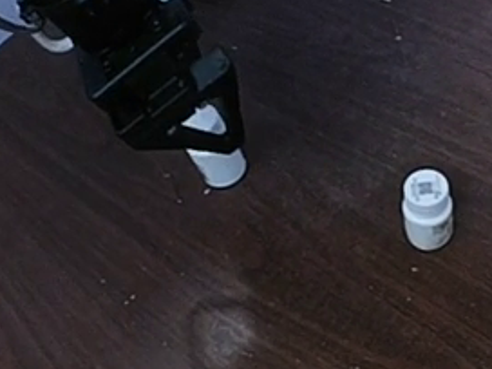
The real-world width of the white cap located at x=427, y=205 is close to 2.8 centimetres.
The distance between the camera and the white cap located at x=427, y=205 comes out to 33.5 centimetres.
